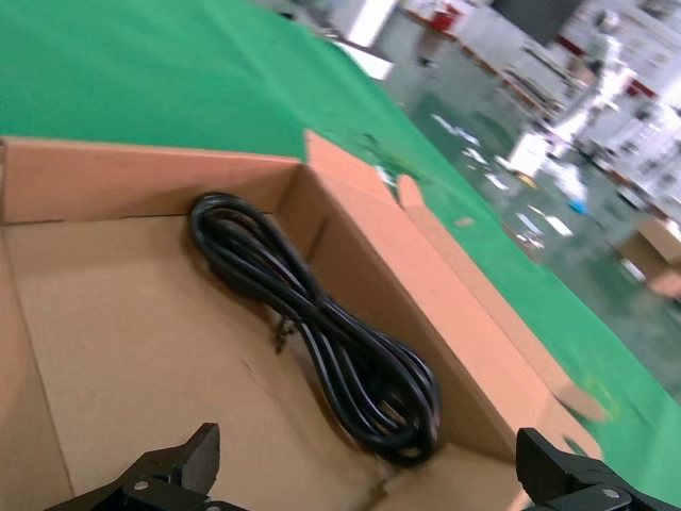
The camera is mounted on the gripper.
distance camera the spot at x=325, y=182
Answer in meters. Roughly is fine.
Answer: 0.29 m
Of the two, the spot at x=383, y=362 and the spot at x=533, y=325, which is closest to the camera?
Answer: the spot at x=383, y=362
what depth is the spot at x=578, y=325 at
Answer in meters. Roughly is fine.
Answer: 0.49 m
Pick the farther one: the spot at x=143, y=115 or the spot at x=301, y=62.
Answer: the spot at x=301, y=62
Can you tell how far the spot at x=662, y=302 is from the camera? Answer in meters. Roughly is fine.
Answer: 3.15 m
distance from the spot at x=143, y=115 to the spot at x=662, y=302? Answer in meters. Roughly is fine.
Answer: 3.86 m
